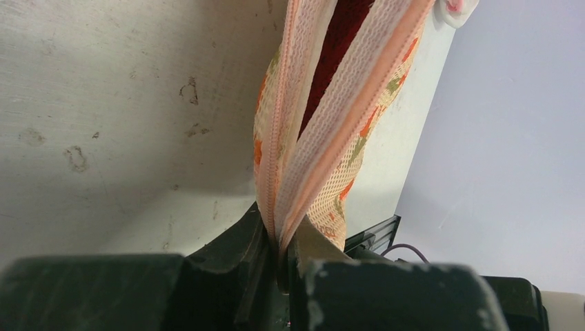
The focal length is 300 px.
Input: How far is the spot at (273,205) from me, looking through this camera? Give it in metres. Number only.
Output: 0.103
Input: Say how far the spot at (172,64) is from the spot at (559,62). Give it in metres. Number only.
Output: 0.757
Input: Give the depth of the spot at (199,153) relative to the camera. Give it in metres. Number only.
Output: 0.169
Input: Could you estimate how far the spot at (128,177) is from the camera? Give it in metres. Number only.
Output: 0.139
Input: what is distance of the spot at (172,64) to the camera
Give it in metres. Number only.
Output: 0.139
Input: i need the depth for the spot at (517,214)
Give it in metres. Number only.
Output: 0.616
